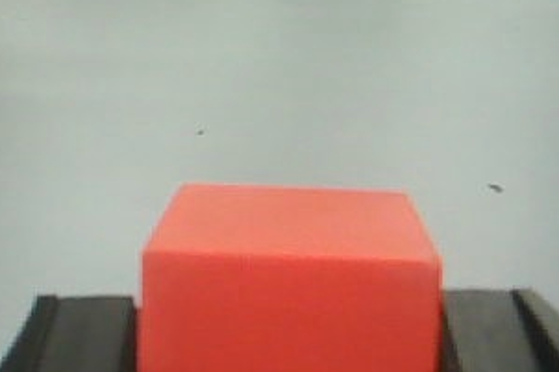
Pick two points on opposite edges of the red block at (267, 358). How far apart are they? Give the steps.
Actual size ≈ 3.4 cm
Edge pixels: (139, 353), (435, 365)
Size in pixels = sqrt((435 - 139)^2 + (365 - 353)^2) = 296 px
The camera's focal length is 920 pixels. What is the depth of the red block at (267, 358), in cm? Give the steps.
Distance = focal length * actual size / size in pixels = 920 * 3.4 / 296 = 10.6 cm
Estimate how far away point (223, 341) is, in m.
0.104
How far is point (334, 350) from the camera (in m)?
0.105
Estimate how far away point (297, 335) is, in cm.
10.4
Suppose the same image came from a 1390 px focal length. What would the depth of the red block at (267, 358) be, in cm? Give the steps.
Distance = focal length * actual size / size in pixels = 1390 * 3.4 / 296 = 16.0 cm
